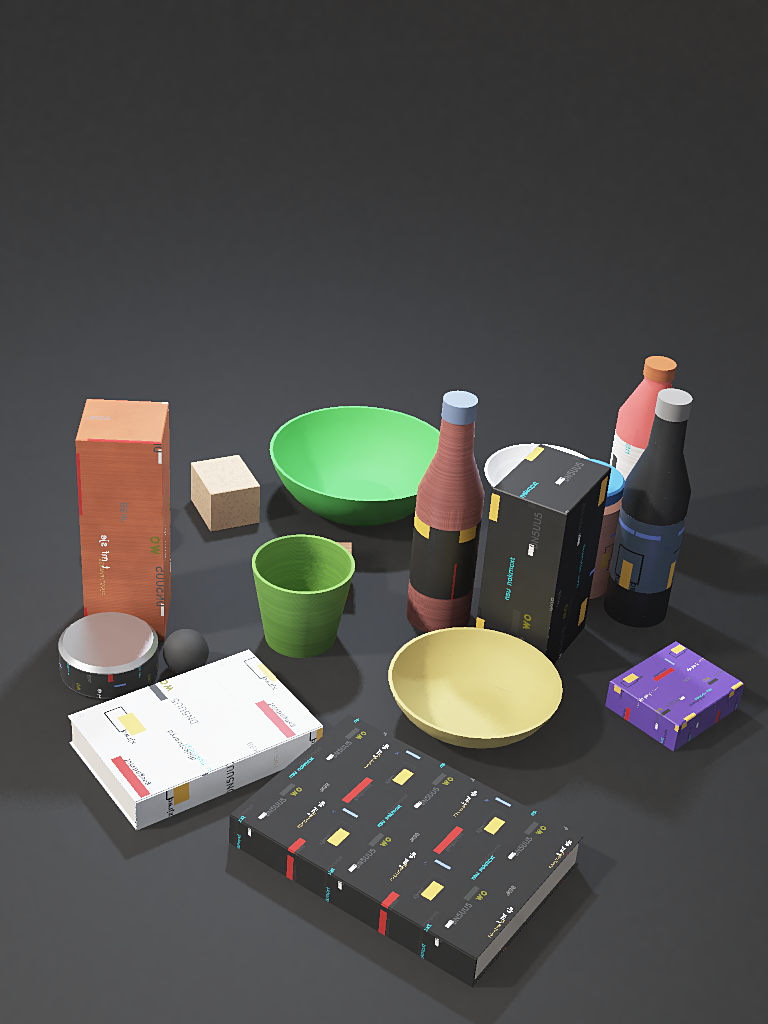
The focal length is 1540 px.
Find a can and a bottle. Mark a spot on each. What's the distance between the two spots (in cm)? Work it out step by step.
Can: at (108, 655), depth ≈ 130.6 cm
Bottle: at (447, 524), depth ≈ 135.3 cm
Difference in the image plane ≈ 31.0 cm
Depth difference = 135.3 - 130.6 = 4.7 cm
Straight-line distance = √(difference in the image plane² + depth difference²) = √(31.0² + 4.7²) = 31.4 cm
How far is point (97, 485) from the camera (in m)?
1.291
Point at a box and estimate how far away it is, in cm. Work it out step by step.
Position in the image: (674, 695)
Edge pixels: (634, 667), (715, 722)
Span in the image = √((715 - 634)² + (722 - 667)²) = 98 px
Actual span ≈ 8.3 cm
Depth = focal length × actual span / span in the image = 1540 × 8.3 / 98 = 130.4 cm
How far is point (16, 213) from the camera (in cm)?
218.1
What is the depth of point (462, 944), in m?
1.073
